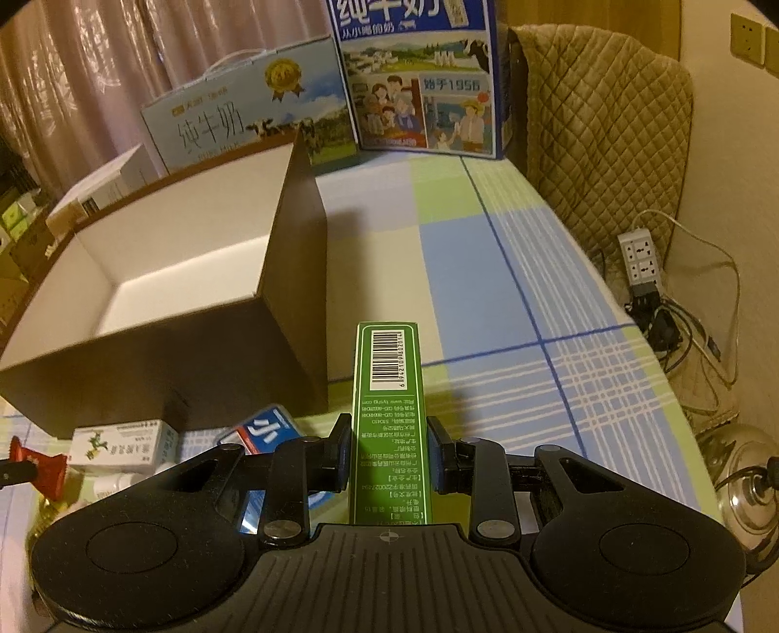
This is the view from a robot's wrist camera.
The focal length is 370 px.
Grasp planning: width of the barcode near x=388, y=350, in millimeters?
14 mm
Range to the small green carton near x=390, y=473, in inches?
4.6 in
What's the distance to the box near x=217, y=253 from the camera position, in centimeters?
40.4 cm
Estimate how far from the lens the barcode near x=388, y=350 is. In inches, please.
6.0 in
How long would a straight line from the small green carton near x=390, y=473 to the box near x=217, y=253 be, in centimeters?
38.6 cm
